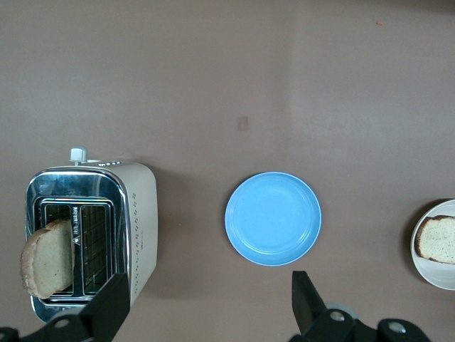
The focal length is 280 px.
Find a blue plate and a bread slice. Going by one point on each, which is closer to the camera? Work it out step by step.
Blue plate: at (272, 220), depth ≈ 58.4 cm
Bread slice: at (47, 253), depth ≈ 38.5 cm
Compare the depths: 38.5 < 58.4
Closer: bread slice
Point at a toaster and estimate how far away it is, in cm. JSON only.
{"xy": [106, 197], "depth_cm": 39.7}
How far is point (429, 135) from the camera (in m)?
0.575
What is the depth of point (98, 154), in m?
0.574
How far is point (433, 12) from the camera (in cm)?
55.1
